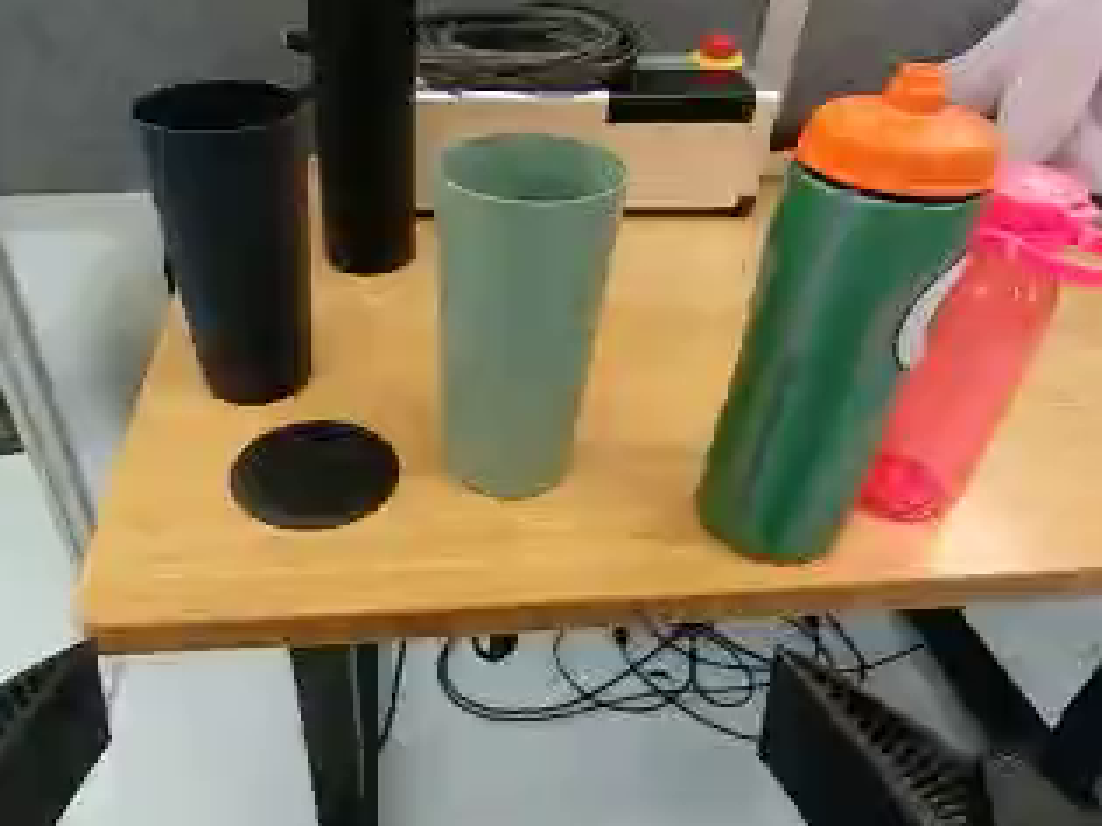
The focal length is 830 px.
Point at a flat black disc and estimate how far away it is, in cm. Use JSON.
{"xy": [313, 474], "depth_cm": 46.0}
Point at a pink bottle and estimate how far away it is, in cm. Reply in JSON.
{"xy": [977, 372], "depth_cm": 38.1}
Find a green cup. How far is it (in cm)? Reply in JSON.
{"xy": [519, 320], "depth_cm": 37.3}
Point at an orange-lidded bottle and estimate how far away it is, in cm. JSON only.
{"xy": [837, 341], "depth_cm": 33.4}
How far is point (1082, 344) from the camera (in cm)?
57.3
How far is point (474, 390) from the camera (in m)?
0.407
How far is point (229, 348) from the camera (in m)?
0.485
